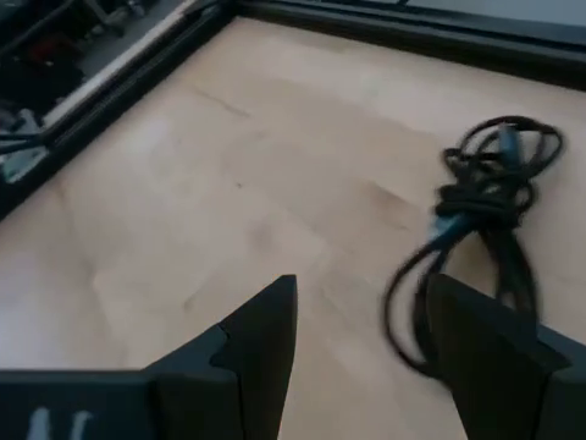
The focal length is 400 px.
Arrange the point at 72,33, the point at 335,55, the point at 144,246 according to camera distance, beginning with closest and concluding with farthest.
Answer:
the point at 144,246
the point at 335,55
the point at 72,33

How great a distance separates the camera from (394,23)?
29.3 cm

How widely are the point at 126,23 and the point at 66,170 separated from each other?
330.0 centimetres

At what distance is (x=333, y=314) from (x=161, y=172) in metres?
0.22

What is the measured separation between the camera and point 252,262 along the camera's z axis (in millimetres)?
240

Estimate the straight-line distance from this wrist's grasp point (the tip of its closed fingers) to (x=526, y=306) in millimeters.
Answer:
90

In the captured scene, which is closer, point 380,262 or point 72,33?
point 380,262

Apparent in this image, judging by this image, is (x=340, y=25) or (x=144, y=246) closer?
(x=144, y=246)

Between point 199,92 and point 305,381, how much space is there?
0.31m

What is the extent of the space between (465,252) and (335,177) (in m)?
0.10

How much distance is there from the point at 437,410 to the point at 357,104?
201 millimetres

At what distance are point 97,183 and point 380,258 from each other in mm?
304

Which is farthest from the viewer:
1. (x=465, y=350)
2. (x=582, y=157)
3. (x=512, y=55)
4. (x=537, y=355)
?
(x=512, y=55)

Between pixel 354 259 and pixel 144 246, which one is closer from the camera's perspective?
pixel 354 259

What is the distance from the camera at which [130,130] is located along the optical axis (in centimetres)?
42.2

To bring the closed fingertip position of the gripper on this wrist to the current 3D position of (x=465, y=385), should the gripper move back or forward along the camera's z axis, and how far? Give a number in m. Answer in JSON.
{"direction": "back", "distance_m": 0.027}

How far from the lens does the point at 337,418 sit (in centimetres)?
16.8

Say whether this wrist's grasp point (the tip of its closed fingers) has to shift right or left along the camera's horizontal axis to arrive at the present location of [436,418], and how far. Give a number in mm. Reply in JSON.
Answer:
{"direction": "right", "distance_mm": 37}

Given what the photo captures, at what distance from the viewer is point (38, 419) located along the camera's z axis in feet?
0.12

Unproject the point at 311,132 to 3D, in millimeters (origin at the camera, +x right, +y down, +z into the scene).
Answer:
(14, -62, 282)

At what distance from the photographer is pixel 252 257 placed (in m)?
0.24

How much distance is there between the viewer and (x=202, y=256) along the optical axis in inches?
10.39

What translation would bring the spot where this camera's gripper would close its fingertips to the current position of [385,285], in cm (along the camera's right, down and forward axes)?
(2.7, 1.3, 8.3)

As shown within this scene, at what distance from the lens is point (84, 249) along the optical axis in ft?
1.10

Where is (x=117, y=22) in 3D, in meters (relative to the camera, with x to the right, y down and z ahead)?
(-1.356, -1.535, 3.162)

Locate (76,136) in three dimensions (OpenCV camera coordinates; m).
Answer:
(-0.232, -0.090, 0.441)

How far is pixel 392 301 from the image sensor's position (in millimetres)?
184
